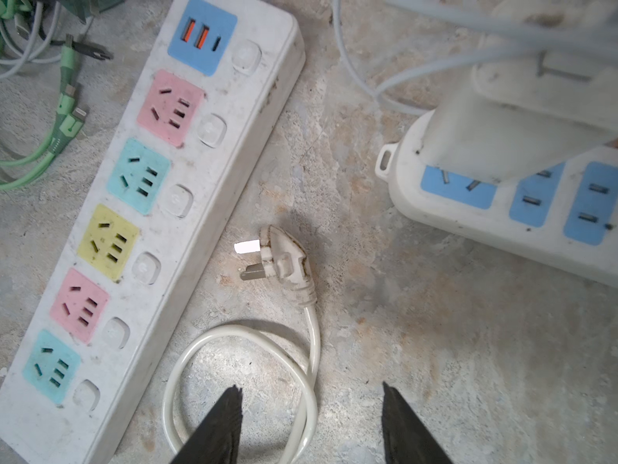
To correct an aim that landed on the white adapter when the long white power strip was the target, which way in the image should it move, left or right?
left
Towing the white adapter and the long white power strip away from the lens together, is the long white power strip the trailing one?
no
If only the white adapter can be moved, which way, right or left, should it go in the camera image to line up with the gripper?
left
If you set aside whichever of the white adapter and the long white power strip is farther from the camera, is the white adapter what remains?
yes
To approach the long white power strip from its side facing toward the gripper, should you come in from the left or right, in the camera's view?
right
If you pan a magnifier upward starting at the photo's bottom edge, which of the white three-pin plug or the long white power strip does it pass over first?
the white three-pin plug
